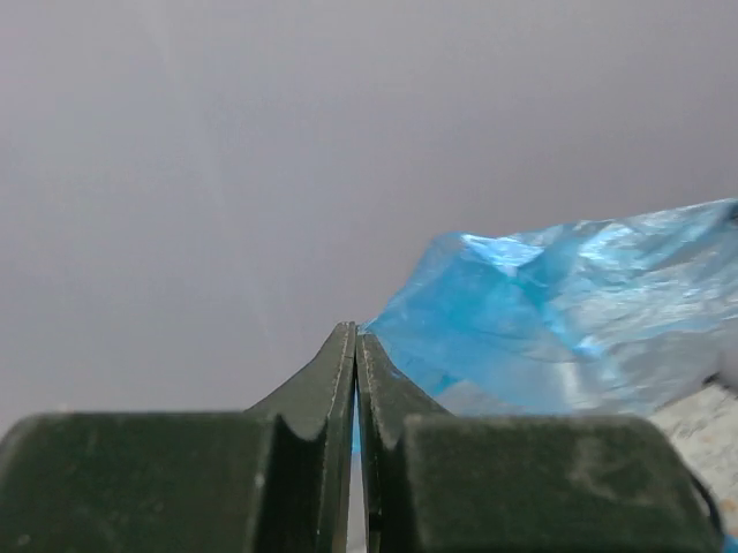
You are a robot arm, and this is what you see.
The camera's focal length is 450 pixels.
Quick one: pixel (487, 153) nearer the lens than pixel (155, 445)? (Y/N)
N
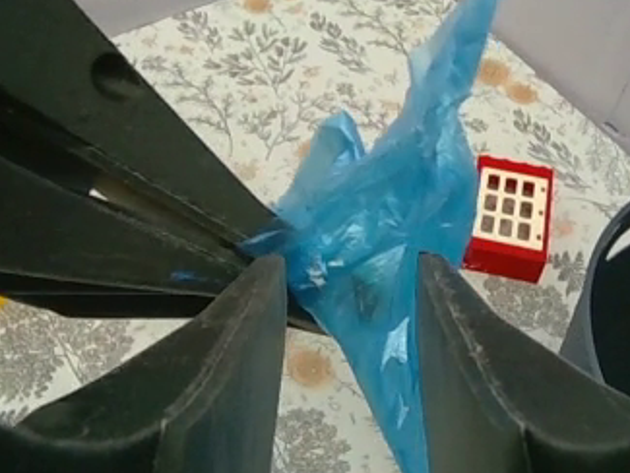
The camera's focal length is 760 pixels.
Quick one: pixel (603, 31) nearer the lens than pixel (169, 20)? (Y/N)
Y
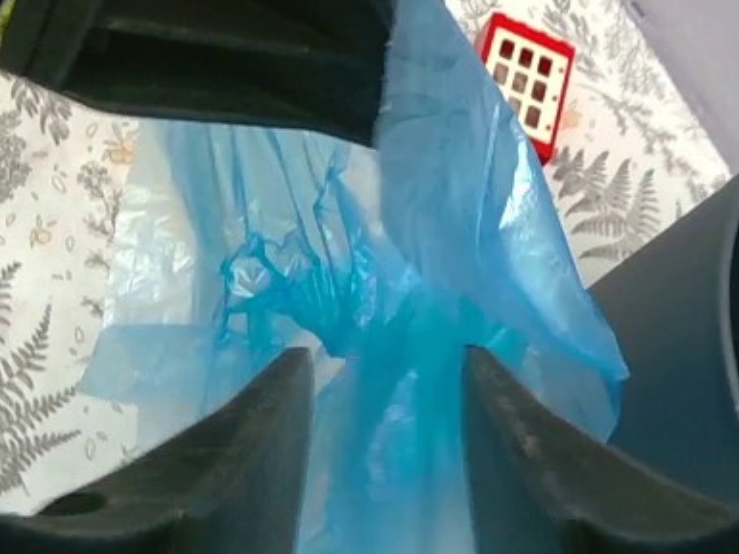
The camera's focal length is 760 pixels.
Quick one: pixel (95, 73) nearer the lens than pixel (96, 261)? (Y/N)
Y
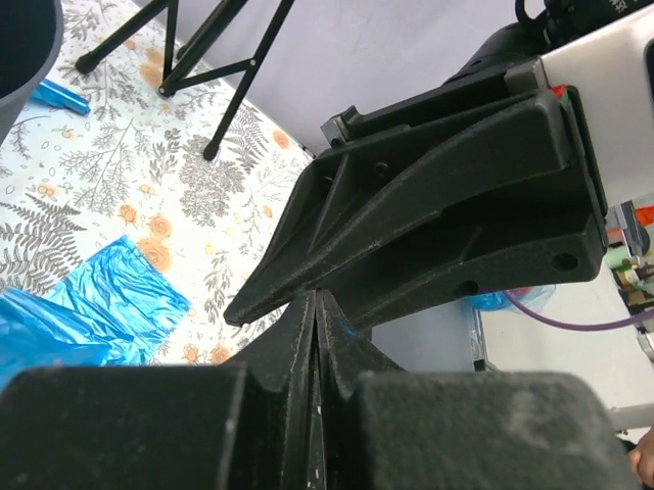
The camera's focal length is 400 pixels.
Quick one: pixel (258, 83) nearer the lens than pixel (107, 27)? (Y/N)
N
